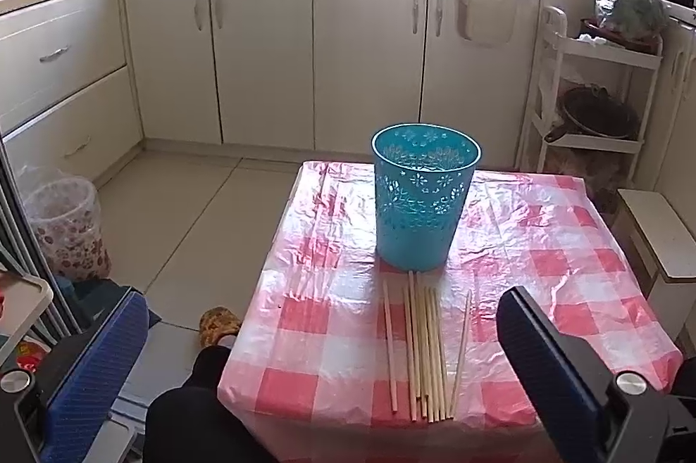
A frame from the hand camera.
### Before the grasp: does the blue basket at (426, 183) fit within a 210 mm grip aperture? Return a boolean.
True

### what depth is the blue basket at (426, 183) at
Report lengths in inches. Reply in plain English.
The estimated depth of the blue basket at (426, 183) from the camera is 18.6 in.

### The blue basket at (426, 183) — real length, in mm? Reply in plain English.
The longest measurement of the blue basket at (426, 183) is around 193 mm.

